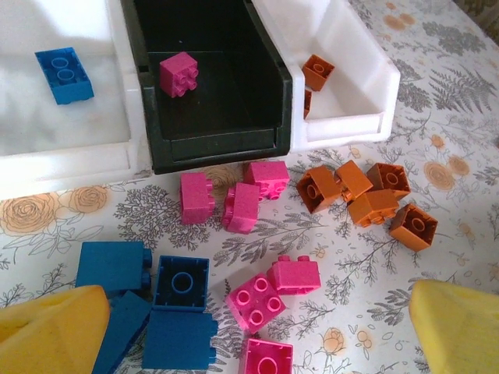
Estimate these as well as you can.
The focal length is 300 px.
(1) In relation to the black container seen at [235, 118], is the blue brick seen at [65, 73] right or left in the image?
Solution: Left.
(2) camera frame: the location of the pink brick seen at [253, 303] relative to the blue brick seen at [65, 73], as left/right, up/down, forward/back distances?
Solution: 16.9 cm right, 18.4 cm down, 5.5 cm back.
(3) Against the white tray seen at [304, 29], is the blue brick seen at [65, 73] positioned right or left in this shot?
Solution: Left.
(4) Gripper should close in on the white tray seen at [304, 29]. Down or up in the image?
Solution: Up.
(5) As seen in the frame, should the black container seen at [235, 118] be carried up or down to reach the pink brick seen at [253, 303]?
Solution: Down.
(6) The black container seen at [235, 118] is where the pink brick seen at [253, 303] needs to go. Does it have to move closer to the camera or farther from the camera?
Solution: Farther.
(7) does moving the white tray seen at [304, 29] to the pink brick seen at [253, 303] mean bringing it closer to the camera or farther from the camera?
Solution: Closer.
